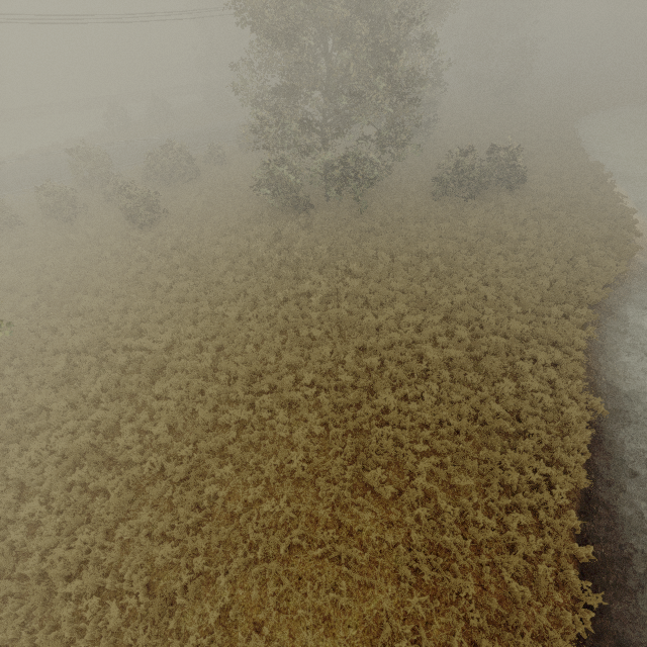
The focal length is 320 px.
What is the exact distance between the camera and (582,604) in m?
7.89

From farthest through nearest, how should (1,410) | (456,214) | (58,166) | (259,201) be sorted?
(58,166), (259,201), (456,214), (1,410)

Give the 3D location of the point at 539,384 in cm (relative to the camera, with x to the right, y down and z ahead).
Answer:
(815, 231, 1221)

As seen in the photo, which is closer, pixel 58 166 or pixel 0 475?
pixel 0 475

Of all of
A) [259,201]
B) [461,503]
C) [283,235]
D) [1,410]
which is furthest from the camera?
[259,201]

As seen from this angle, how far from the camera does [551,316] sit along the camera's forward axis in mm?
15234

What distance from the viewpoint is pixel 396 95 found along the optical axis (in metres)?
18.0

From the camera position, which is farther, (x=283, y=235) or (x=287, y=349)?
(x=283, y=235)

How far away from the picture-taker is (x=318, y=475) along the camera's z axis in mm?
10492

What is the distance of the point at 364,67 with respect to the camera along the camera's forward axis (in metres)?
17.5

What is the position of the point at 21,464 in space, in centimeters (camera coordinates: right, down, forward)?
(-1020, 477, 1094)

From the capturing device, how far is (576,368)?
40.7 ft

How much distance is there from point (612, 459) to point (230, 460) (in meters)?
12.6

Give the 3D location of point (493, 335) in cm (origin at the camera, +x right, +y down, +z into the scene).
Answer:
(766, 52, 1455)

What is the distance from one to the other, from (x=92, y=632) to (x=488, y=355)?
15.0m

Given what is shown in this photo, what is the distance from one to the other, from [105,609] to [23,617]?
6.40 feet

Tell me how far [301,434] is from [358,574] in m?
4.17

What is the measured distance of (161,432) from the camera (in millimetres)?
11398

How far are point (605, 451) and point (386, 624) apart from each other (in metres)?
9.02

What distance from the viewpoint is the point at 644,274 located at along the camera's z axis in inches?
697

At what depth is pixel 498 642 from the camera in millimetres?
7641
